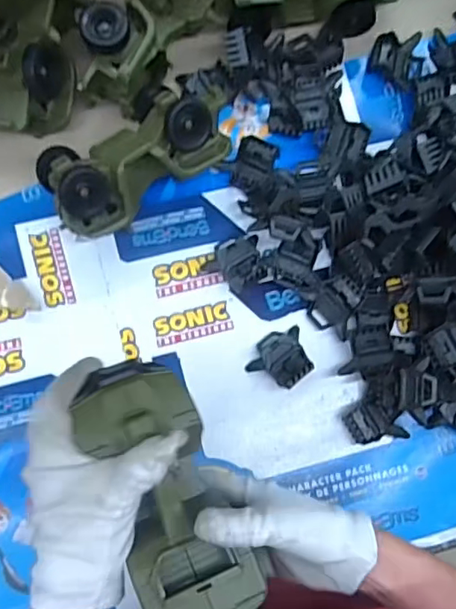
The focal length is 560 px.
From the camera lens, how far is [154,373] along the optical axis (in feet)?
1.198

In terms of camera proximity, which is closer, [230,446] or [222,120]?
[230,446]

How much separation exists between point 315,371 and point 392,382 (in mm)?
77

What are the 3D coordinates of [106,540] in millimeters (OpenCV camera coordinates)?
(-74, 143, 321)

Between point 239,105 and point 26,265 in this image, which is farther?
point 239,105

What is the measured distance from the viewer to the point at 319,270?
1.905ft

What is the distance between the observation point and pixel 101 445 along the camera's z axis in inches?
13.60

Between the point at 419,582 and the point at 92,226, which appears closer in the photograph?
the point at 419,582

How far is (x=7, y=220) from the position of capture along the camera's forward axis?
58.2 cm

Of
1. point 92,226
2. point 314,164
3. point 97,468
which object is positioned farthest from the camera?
point 314,164

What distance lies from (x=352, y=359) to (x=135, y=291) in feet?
0.755

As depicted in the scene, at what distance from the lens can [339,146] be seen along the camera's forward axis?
24.09 inches

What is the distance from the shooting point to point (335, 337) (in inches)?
22.37

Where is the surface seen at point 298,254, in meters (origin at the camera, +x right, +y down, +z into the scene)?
(0.072, -0.048, 0.577)

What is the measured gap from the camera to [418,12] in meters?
0.679

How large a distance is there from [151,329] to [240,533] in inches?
10.93

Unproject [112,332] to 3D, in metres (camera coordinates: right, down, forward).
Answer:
(-0.116, 0.031, 0.563)

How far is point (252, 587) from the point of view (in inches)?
13.21

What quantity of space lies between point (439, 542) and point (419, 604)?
218 millimetres

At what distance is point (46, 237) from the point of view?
0.580m

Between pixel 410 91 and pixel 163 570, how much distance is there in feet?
1.816

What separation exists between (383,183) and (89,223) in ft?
0.922

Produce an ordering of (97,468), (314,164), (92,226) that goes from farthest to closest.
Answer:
1. (314,164)
2. (92,226)
3. (97,468)
